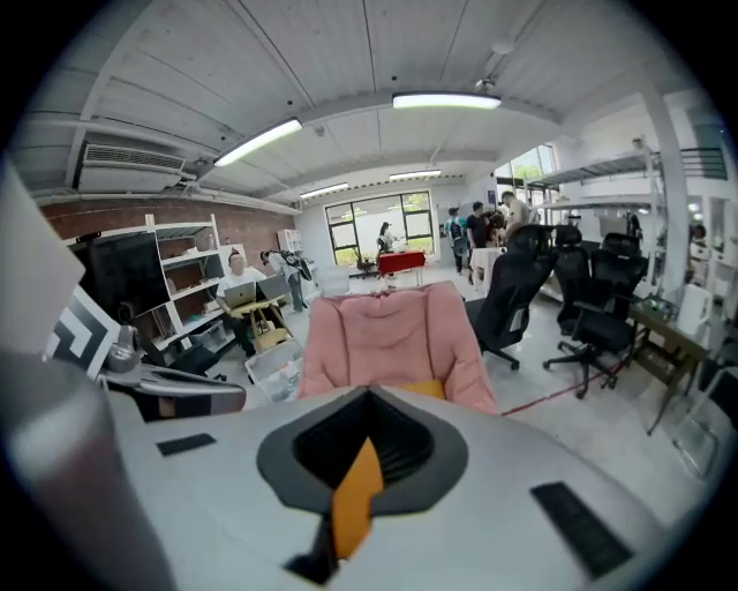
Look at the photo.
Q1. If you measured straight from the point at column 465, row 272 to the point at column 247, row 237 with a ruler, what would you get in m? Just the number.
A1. 5.20

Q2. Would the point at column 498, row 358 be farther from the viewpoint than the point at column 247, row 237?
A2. no

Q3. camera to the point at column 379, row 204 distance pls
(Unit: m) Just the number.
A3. 4.57

